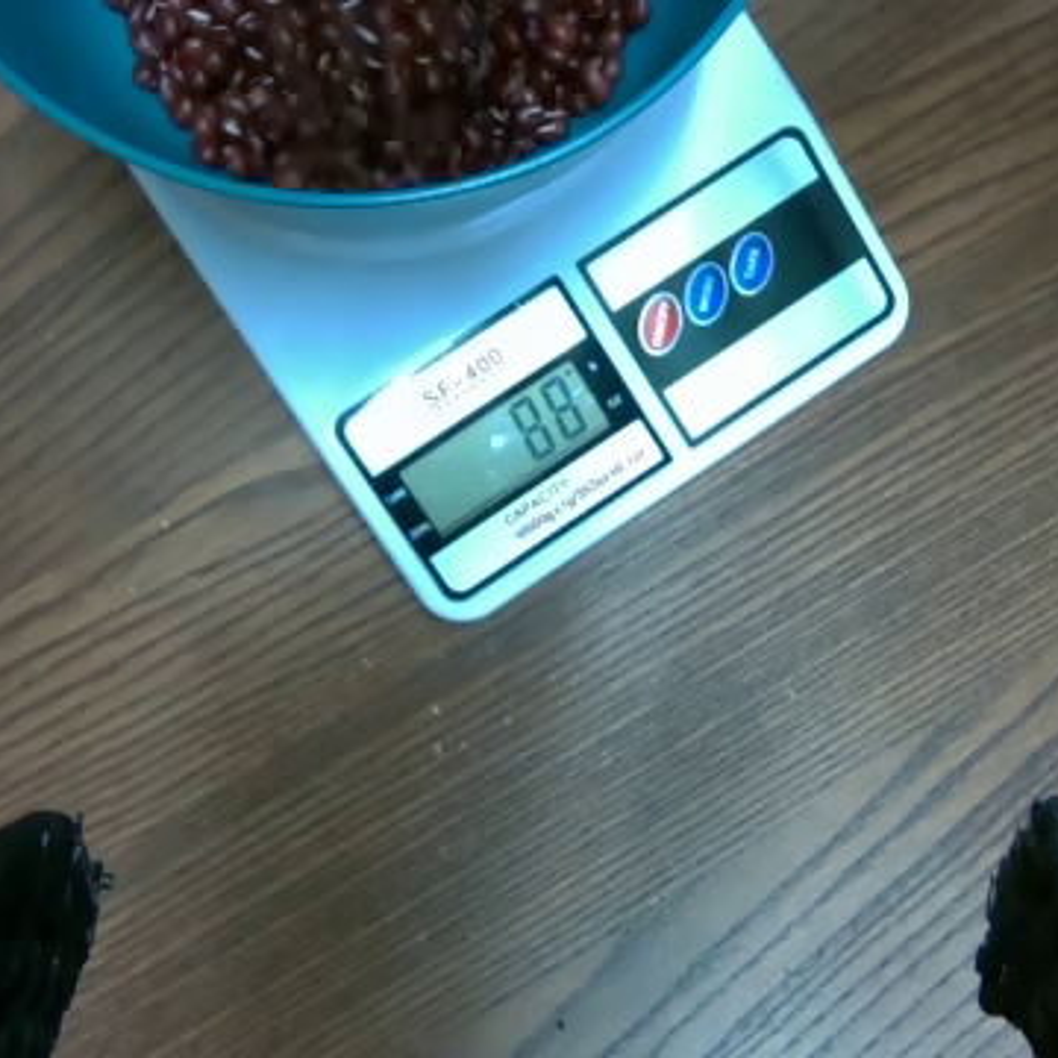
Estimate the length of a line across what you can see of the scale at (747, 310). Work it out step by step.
Real size ≈ 15.1 cm
Opposite edges: (293, 406), (785, 80)
Size in the image = √((785 − 293)² + (406 − 80)²) = 590 px
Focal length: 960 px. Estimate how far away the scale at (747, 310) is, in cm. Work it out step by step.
Depth = focal length × real size ÷ size in the image = 960 × 15.1 ÷ 590 = 24.6 cm
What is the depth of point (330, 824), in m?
0.259
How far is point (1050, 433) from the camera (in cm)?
27.2
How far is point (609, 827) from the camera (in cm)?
26.4
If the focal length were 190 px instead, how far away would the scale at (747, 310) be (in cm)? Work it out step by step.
Depth = focal length × real size ÷ size in the image = 190 × 15.1 ÷ 590 = 4.9 cm
